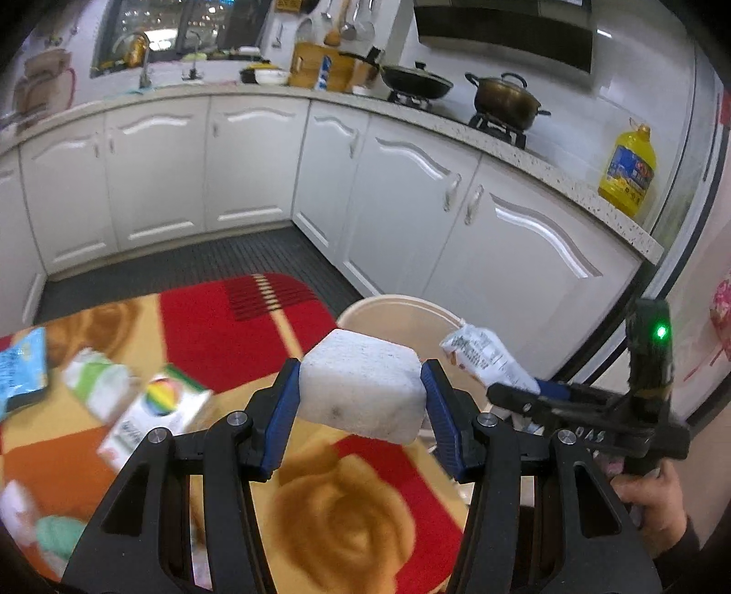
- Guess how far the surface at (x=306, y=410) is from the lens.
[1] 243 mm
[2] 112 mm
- 2
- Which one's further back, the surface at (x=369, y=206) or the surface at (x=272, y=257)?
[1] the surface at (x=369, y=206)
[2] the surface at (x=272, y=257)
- 2
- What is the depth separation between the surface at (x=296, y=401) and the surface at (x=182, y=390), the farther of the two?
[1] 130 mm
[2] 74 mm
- 2
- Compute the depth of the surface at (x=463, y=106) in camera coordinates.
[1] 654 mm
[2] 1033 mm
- 2
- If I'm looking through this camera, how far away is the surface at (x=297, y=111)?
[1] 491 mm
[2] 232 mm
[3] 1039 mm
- 3
